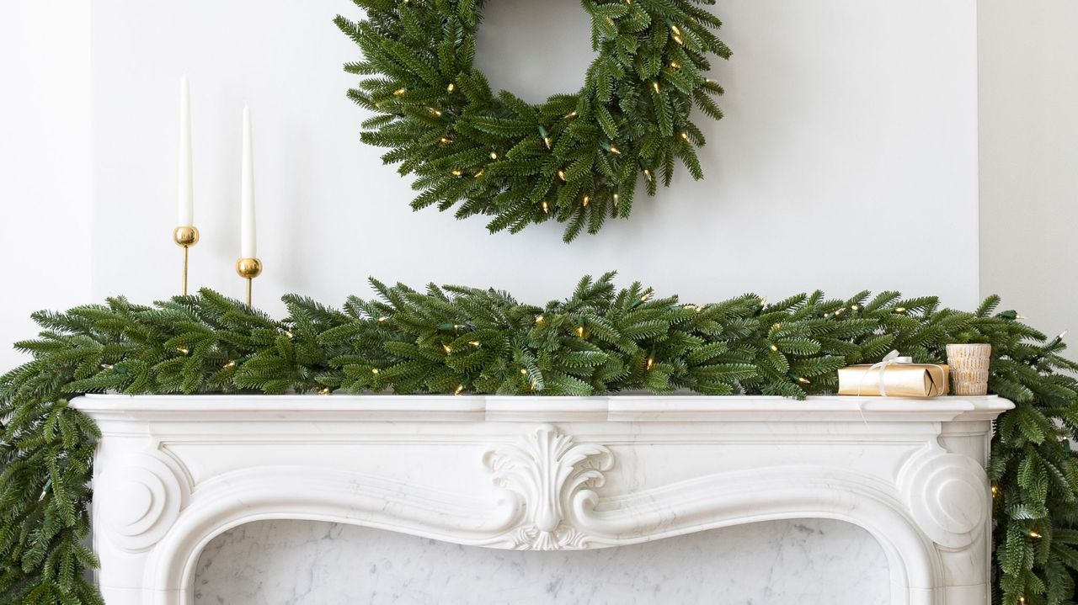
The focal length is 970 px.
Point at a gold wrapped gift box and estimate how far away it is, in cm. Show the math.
Location: (893, 380)
Opposite edges: (839, 380), (947, 380)
Size in pixels = 947 - 839 = 108 px
Physical size ≈ 17.1 cm
Depth = focal length · physical size / size in pixels = 970 · 17.1 / 108 = 153.6 cm
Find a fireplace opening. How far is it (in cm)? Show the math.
Location: (538, 573)
Opposite edges: (199, 567), (883, 567)
Size in pixels = 883 - 199 = 684 px
Physical size ≈ 117.1 cm
Depth = focal length · physical size / size in pixels = 970 · 117.1 / 684 = 166.1 cm
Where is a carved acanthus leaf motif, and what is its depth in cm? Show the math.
Location: (547, 484)
Opposite edges: (545, 549), (551, 425)
Size in pixels = √((551 - 545)² + (549 - 425)²) = 124 px
Physical size ≈ 19.6 cm
Depth = focal length · physical size / size in pixels = 970 · 19.6 / 124 = 153.3 cm
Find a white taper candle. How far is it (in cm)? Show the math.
Location: (247, 195)
Opposite edges: (247, 108), (247, 257)
Size in pixels = 257 - 108 = 149 px
Physical size ≈ 25.8 cm
Depth = focal length · physical size / size in pixels = 970 · 25.8 / 149 = 168.0 cm
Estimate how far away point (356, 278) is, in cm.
177.6
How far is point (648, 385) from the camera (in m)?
1.533
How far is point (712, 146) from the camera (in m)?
1.832
